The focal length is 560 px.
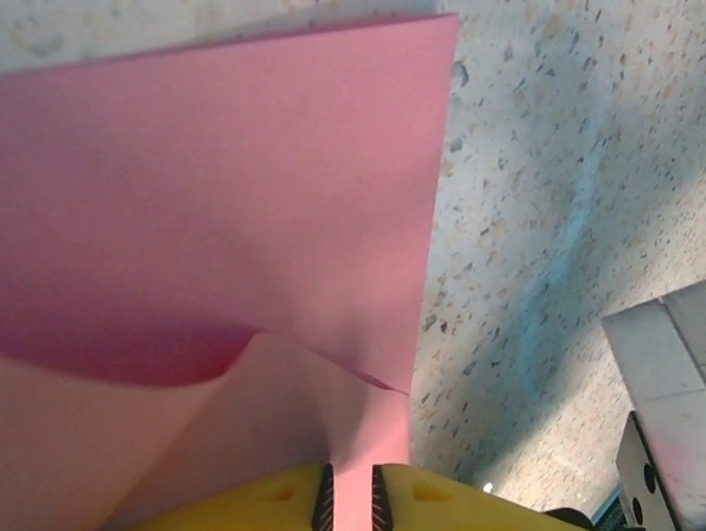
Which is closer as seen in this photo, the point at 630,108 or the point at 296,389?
the point at 296,389

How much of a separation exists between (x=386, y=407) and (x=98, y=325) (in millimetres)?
56

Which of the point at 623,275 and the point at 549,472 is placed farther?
the point at 549,472

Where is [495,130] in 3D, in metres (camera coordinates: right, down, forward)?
(0.023, -0.021, 0.090)

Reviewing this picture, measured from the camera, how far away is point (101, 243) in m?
0.05

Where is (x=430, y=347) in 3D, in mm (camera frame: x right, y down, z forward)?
(14, 15, 104)

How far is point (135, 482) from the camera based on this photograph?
0.207 ft

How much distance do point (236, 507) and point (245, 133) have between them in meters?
0.05

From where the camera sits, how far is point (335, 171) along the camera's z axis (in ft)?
0.22

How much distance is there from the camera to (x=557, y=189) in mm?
115

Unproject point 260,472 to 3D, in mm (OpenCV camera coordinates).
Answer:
(-13, 30, 78)

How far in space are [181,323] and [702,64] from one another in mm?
152

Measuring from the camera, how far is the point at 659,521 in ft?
0.40

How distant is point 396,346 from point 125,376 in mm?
47

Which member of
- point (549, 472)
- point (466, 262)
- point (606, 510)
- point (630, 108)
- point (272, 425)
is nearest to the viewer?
point (272, 425)

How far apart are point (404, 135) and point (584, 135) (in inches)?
2.28

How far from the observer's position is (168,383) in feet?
0.20

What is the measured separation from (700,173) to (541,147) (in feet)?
0.40

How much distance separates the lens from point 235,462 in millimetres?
74

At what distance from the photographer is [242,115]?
2.17 inches

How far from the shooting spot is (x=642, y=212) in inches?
6.41

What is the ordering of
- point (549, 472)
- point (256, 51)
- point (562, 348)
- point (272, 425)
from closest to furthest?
point (256, 51)
point (272, 425)
point (562, 348)
point (549, 472)

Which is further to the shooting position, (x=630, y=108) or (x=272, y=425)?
(x=630, y=108)
